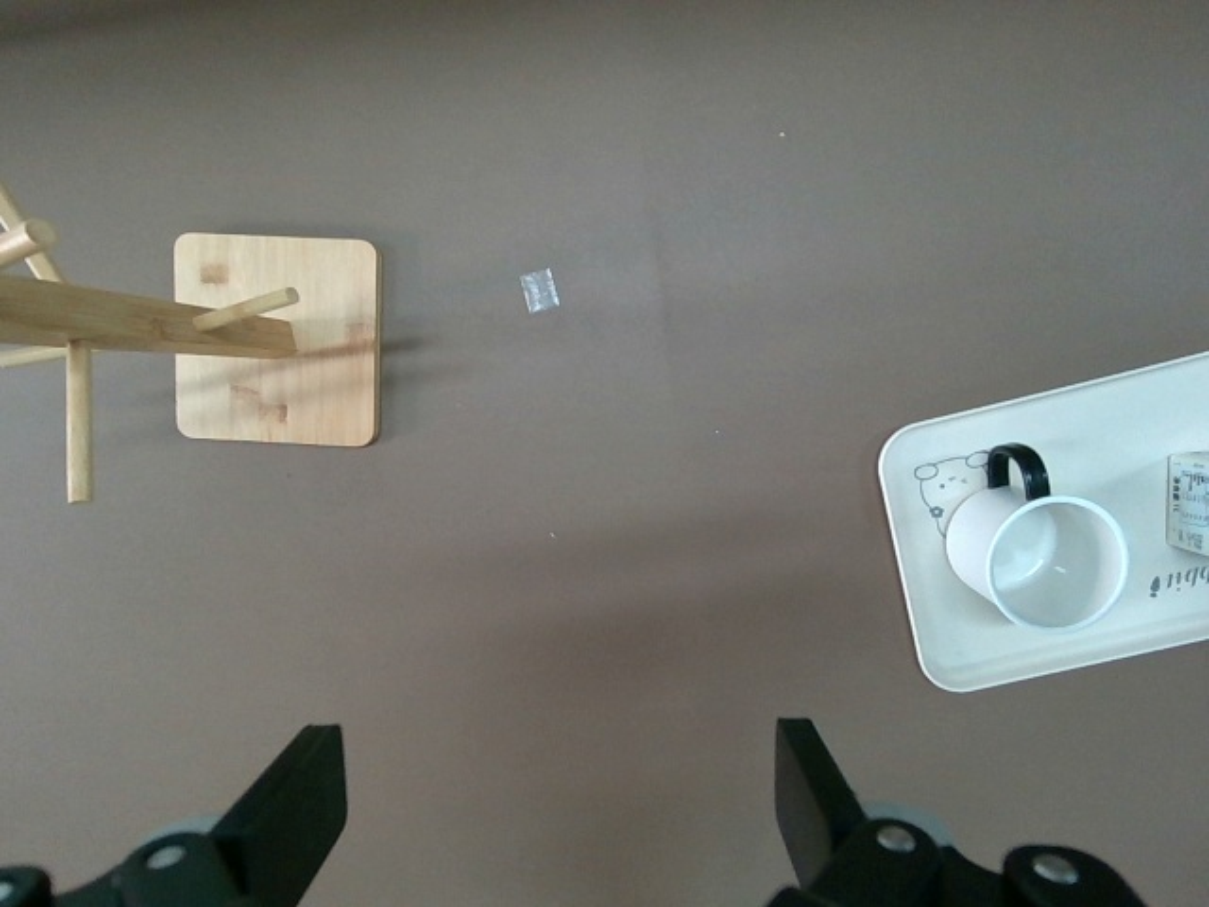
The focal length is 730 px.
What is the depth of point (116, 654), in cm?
60.9
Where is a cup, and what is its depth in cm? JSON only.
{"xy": [1039, 552], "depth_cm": 57.1}
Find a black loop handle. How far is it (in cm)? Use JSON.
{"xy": [1034, 473], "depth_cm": 50.7}
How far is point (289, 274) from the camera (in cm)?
56.6
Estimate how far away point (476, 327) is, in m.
0.572
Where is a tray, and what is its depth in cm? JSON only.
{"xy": [1106, 435], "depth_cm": 56.0}
